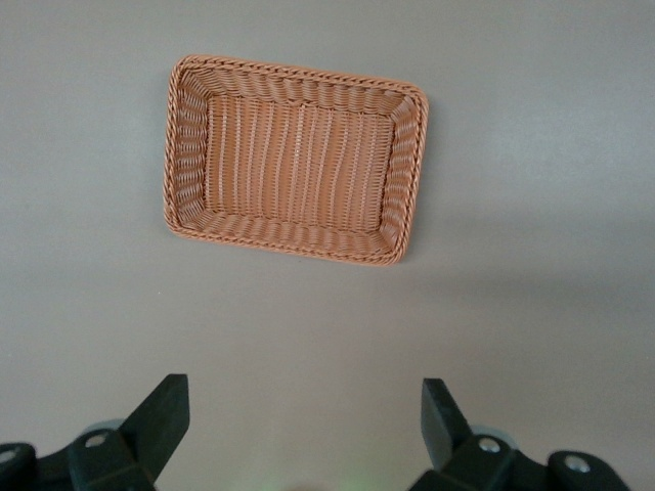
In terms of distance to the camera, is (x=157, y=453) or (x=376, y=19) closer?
(x=157, y=453)

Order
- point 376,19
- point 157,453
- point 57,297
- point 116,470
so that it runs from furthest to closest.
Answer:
point 57,297
point 376,19
point 157,453
point 116,470

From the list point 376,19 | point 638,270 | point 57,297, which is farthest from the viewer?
point 57,297

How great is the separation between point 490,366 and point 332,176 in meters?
0.396

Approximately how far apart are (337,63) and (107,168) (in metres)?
0.383

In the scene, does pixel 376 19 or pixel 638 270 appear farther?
pixel 638 270

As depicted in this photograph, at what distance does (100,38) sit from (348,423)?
2.340ft

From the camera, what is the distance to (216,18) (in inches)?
22.21

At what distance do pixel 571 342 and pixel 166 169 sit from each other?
66.6 cm

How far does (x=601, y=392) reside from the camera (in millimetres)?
635

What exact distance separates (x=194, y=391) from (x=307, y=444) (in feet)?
0.698

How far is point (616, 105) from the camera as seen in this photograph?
559 millimetres

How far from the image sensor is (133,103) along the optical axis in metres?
0.591

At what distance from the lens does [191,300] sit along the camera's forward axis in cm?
64.1

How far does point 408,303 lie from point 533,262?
200 millimetres

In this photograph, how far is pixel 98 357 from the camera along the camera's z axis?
2.189ft

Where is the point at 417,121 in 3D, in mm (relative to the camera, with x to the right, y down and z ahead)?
(113, -169, 519)

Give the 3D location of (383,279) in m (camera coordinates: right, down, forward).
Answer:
(0.082, 0.047, 0.620)

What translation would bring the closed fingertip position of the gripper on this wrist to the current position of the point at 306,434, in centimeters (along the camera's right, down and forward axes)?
(-3.1, 25.3, 51.0)

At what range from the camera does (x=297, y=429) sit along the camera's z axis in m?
0.674

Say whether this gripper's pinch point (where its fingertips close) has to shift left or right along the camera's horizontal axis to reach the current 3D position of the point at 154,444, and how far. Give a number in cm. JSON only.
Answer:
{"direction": "left", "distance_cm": 4.5}

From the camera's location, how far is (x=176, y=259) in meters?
0.630

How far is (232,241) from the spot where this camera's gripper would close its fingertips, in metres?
0.427

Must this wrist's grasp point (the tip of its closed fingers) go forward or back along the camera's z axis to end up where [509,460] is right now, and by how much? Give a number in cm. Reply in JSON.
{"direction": "back", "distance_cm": 6.5}

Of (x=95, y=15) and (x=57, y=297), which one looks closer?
(x=95, y=15)

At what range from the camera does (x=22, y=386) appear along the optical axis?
0.683 m

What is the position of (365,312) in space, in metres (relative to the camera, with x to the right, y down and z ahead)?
(0.056, 0.099, 0.631)
